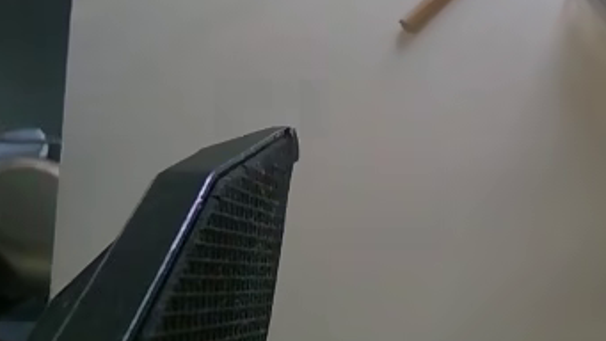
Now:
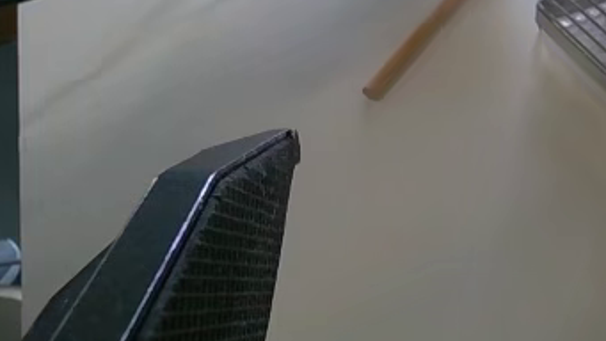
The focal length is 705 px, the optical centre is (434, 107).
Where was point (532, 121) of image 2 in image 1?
[551, 69]
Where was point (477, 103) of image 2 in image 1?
[501, 45]
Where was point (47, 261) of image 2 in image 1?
[85, 135]
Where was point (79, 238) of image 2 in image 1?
[116, 118]
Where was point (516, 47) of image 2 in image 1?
out of view
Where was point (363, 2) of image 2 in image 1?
out of view
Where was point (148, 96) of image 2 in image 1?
out of view
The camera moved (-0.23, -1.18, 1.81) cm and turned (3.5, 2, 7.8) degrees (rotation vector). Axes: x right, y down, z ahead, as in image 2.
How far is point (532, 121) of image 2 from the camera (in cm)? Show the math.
In image 1: (551, 69)
Lens distortion: small
Corrected for the turn = (551, 69) rotated by (-3.5, -2, -7.8) degrees = (522, 98)
Shift in y = 98 - 121 = -23 px
Pixels from centre = 98 - 107 = -9 px
Depth = (focal length * move down - pixels from centre * move ahead) / shift = (705 * (-1.18) - (-9) * 1.81) / (-23) = (-831.9 - (-16.29)) / (-23) = -815.61 / (-23) = 35.5 cm
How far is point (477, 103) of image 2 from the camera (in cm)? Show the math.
In image 1: (501, 45)
Lens distortion: small
Corrected for the turn = (501, 45) rotated by (-3.5, -2, -7.8) degrees = (470, 81)
Shift in y = 81 - 103 = -22 px
Pixels from centre = 81 - 107 = -26 px
Depth = (focal length * move down - pixels from centre * move ahead) / shift = (705 * (-1.18) - (-26) * 1.81) / (-22) = (-831.9 - (-47.06)) / (-22) = -784.84 / (-22) = 35.7 cm
